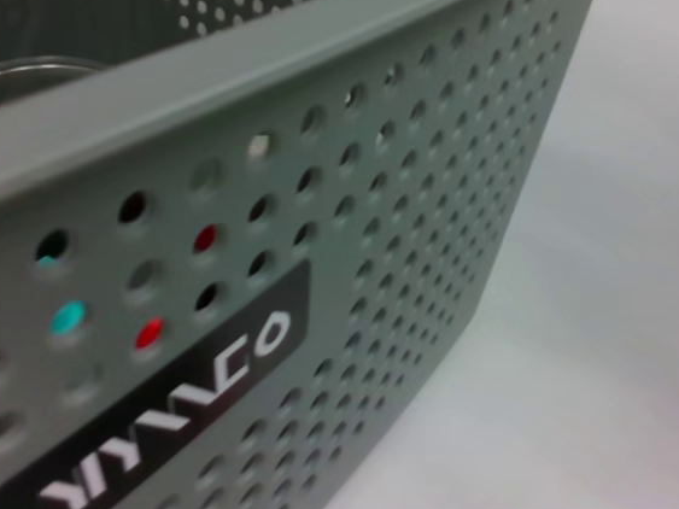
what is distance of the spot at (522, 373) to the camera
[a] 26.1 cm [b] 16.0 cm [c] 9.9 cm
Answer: a
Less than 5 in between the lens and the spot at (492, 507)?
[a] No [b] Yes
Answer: a
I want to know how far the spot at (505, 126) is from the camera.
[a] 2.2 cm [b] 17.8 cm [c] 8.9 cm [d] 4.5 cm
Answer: b
